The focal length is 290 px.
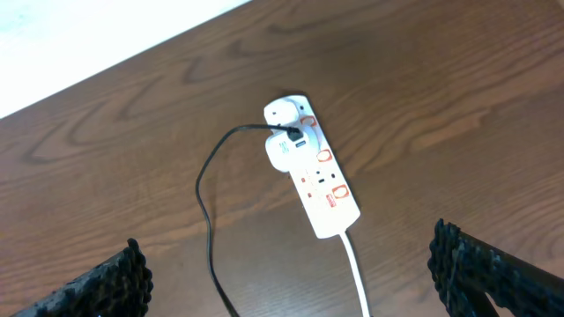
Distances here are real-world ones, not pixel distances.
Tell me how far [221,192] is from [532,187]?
1.390ft

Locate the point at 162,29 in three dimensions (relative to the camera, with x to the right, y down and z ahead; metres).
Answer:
(-0.205, -0.224, 0.498)

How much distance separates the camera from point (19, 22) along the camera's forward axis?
40.0 cm

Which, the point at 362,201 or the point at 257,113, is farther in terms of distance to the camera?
the point at 257,113

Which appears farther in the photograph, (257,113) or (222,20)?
(222,20)

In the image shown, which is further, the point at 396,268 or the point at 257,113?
the point at 257,113

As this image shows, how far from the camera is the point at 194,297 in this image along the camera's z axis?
0.41 meters

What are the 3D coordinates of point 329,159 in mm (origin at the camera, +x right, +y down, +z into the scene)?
(69, 4, 399)

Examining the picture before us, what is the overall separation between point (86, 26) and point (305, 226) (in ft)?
1.49

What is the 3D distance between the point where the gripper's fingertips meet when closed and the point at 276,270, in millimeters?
331

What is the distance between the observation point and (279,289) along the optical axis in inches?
15.54

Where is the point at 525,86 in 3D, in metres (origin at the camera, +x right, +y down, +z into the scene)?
(0.344, -0.098, 0.395)

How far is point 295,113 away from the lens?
16.22 inches

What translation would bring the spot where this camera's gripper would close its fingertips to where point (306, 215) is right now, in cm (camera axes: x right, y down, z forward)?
(3.9, 4.9, 31.6)

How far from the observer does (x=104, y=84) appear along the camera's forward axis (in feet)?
1.72

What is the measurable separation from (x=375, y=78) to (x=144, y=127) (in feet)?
1.28

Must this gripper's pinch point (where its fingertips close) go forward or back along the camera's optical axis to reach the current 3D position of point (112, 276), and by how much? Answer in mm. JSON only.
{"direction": "back", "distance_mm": 20}

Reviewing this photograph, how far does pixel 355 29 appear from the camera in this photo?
1.510ft

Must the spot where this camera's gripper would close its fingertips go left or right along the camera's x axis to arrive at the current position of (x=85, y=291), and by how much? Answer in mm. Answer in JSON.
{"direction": "left", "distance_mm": 46}

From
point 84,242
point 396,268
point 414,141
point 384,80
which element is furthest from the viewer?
point 84,242

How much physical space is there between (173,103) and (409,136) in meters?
0.38

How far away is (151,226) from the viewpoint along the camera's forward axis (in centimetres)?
44.8

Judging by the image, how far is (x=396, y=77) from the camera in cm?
43.2

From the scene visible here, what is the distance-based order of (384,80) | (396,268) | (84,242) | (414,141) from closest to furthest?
1. (396,268)
2. (414,141)
3. (384,80)
4. (84,242)

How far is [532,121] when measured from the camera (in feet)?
1.26

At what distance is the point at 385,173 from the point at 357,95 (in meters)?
0.12

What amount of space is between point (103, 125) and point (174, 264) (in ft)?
0.91
